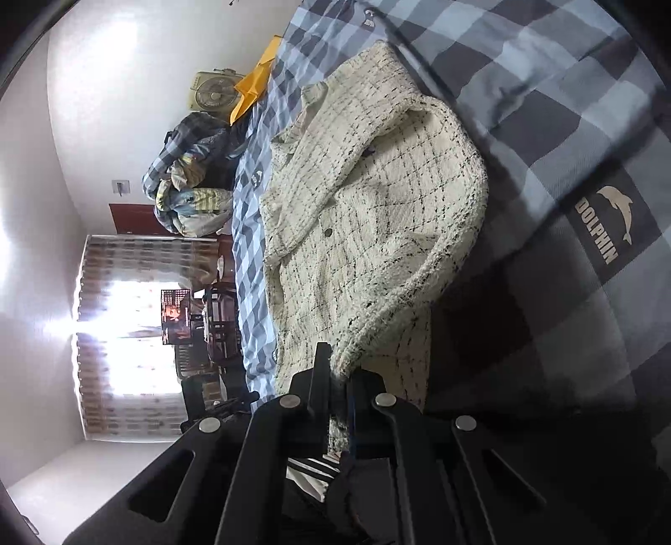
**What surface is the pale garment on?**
A checked bed sheet

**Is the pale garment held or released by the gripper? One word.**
Held

**what depth is the small fan at (212, 90) at**
138 cm

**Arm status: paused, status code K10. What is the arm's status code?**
The arm's status code is K10.

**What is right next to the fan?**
A bright yellow item is right next to the fan.

**How far off is the jacket at (368, 201) from whoever took this picture?**
31 cm

